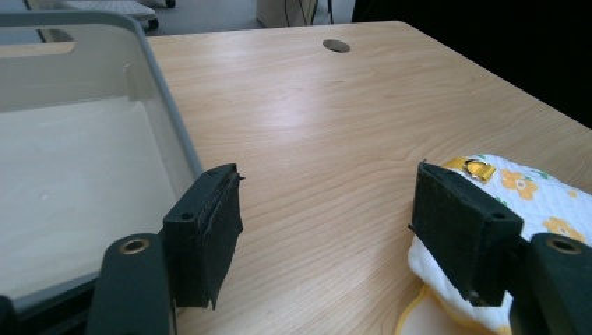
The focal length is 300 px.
Query: camera to the surface at (x=115, y=265) distance pls
[A] 4.6 in
[B] 2.4 in
[C] 1.2 in
Result: [B]
Query: Tell me how far it is between the surface at (x=24, y=265) and the surface at (x=115, y=265).
[A] 8.0 in
[B] 4.6 in
Result: [A]
Query: How much farther from the viewer is the surface at (x=408, y=208) than the surface at (x=24, y=265)?
[A] 6.6 in
[B] 1.8 in
[C] 12.6 in
[D] 3.5 in
Result: [D]
Query: Tell me the distance from the viewpoint to the surface at (x=60, y=265).
[A] 13.8 in
[B] 7.9 in
Result: [B]
